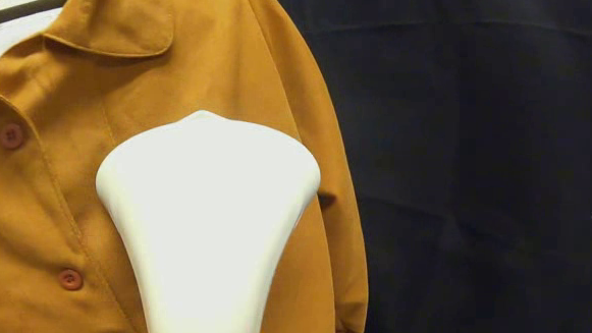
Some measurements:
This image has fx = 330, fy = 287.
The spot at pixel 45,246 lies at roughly 13 cm from the camera.
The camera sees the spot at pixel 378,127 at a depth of 67 cm.
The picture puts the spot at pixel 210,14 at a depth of 20 cm.
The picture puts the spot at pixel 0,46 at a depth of 13 cm.
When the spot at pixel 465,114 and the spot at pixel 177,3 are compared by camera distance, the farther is the spot at pixel 465,114.
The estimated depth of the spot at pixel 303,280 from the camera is 23 cm.
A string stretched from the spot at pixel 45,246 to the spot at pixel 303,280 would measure 18 cm.
